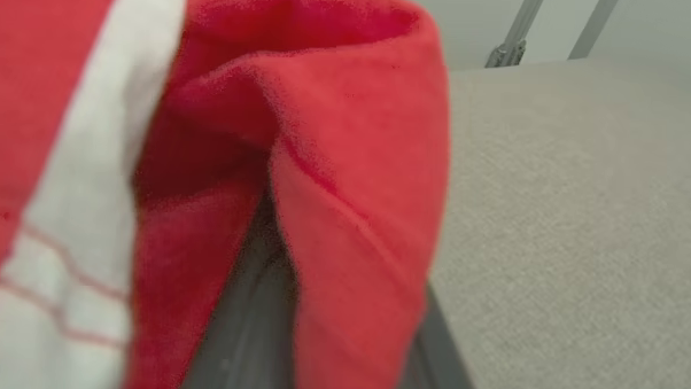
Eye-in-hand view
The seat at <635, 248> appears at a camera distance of 15.6 inches.
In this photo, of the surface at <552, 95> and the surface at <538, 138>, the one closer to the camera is the surface at <538, 138>.
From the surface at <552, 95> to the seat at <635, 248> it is 9.1 inches.
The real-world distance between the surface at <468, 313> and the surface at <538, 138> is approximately 9.7 inches.
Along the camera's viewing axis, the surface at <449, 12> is 36.6 inches out.
